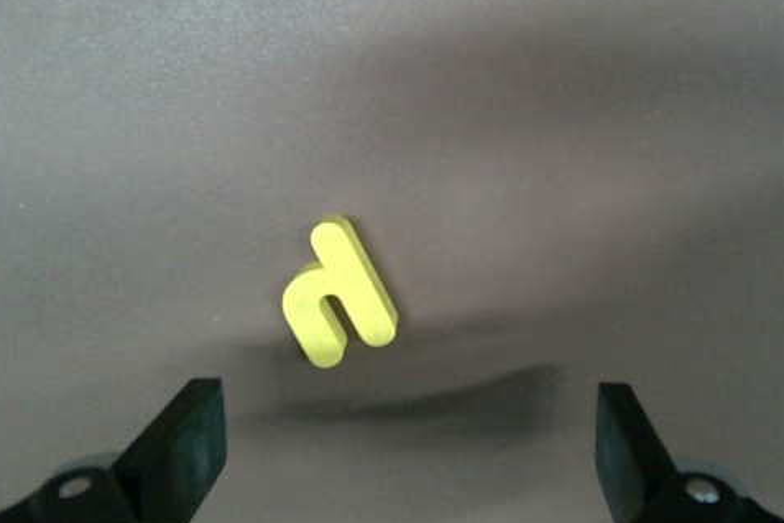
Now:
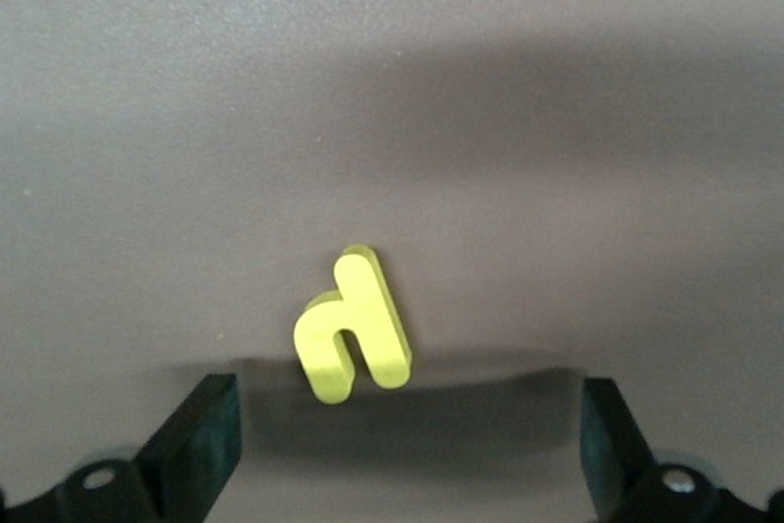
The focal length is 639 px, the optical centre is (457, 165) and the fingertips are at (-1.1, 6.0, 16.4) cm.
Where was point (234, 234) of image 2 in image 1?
[217, 219]
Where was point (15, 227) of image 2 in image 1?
[14, 240]
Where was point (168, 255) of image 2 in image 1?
[159, 247]
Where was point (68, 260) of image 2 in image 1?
[67, 264]
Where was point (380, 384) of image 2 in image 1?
[370, 343]
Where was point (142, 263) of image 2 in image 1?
[135, 258]
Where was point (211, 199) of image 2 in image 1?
[191, 190]
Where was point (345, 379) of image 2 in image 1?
[337, 342]
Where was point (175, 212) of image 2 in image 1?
[159, 206]
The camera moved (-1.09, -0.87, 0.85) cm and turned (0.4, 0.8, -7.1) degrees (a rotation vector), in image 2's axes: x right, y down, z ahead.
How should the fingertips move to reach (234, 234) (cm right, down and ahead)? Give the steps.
Match in image 1: (217, 219)
Lens distortion: small
Corrected for the turn = (217, 219) rotated by (-0.4, -0.8, 7.1) degrees = (202, 193)
Disparity in y = 193 - 234 = -41 px
Pixels from centre = 193 - 165 = 28 px
Depth = (focal length × move down - pixels from centre × move ahead) / disparity = (639 × (-0.87) - 28 × 0.85) / (-41) = (-555.93 - 23.8) / (-41) = -579.73 / (-41) = 14.1 cm
Right of the camera = (x - centre x) × depth / focal length = (234 - 457) × 14.1 / 639 = -4.9 cm
Down from the camera = (y - centre y) × depth / focal length = (234 - 165) × 14.1 / 639 = 1.5 cm
Offset = (right, down, depth) - fingertips = (-4.9, 1.5, 14.1) - (-1.1, 6.0, 16.4) = (-3.8, -4.5, -2.3) cm
If I closed now, would that point be between the fingertips? no
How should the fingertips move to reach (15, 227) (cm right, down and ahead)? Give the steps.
Match in image 1: (14, 240)
Lens distortion: small
Corrected for the turn = (14, 240) rotated by (-0.4, -0.8, 7.1) degrees = (-6, 189)
Disparity in y = 189 - 227 = -38 px
Pixels from centre = 189 - 165 = 24 px
Depth = (focal length × move down - pixels from centre × move ahead) / disparity = (639 × (-0.87) - 24 × 0.85) / (-38) = (-555.93 - 20.4) / (-38) = -576.33 / (-38) = 15.2 cm
Right of the camera ≈ -10.7 cm
Down from the camera ≈ 1.5 cm
Offset = (right, down, depth) - fingertips = (-10.7, 1.5, 15.2) - (-1.1, 6.0, 16.4) = (-9.6, -4.5, -1.2) cm
If I closed now, would that point be between the fingertips? no
